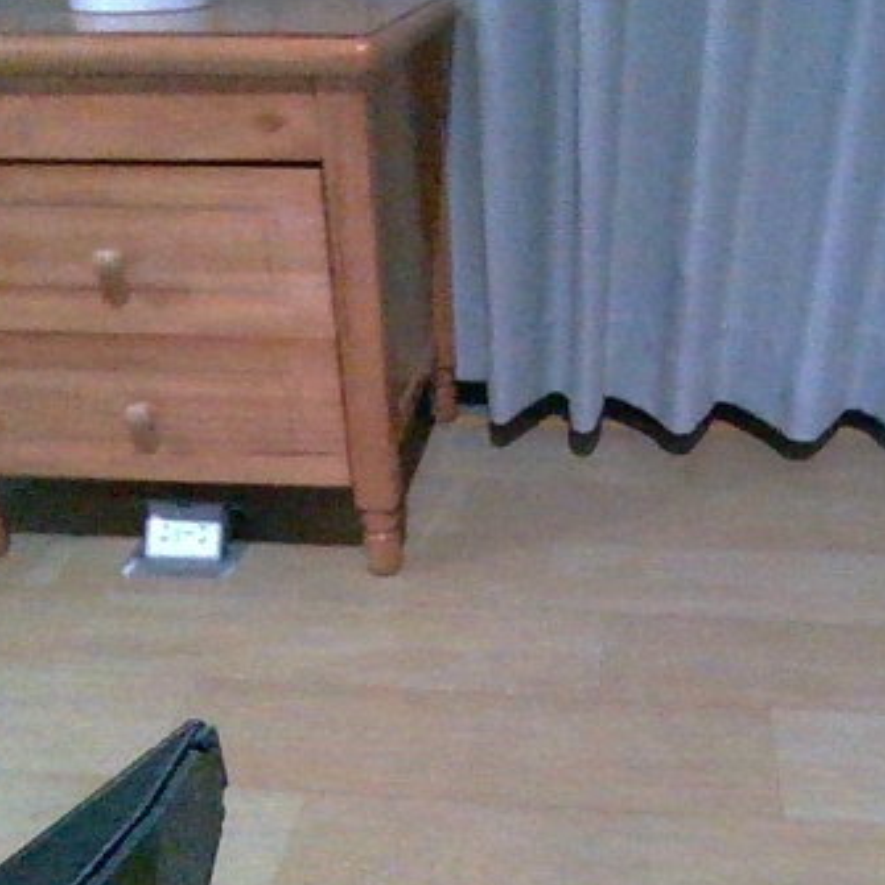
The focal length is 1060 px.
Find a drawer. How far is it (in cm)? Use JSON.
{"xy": [25, 244], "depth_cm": 86.7}
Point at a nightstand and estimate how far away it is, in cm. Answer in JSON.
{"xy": [154, 236], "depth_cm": 85.5}
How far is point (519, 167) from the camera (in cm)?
111.3
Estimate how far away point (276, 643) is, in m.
0.987
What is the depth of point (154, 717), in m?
0.899
